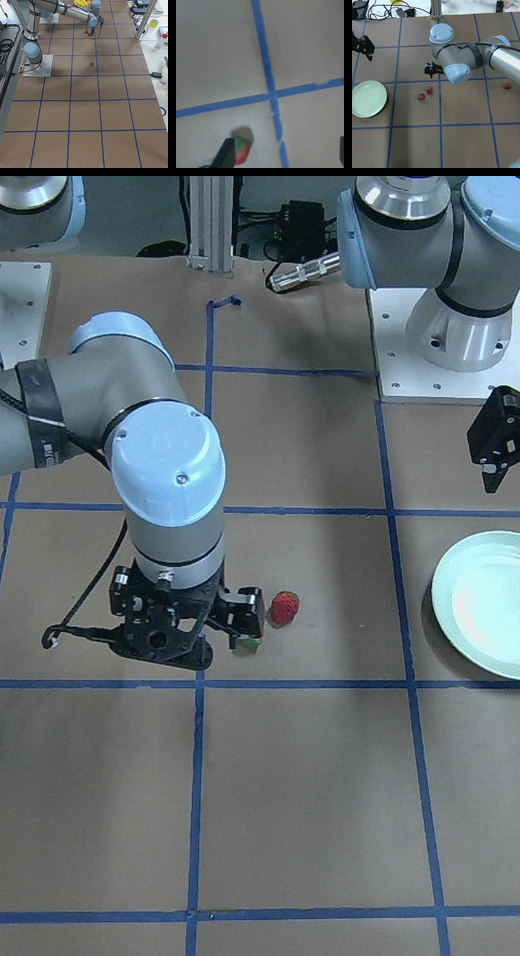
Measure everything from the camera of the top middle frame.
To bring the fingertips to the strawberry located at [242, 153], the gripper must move 48 mm to the left, 33 mm down and 38 mm forward.
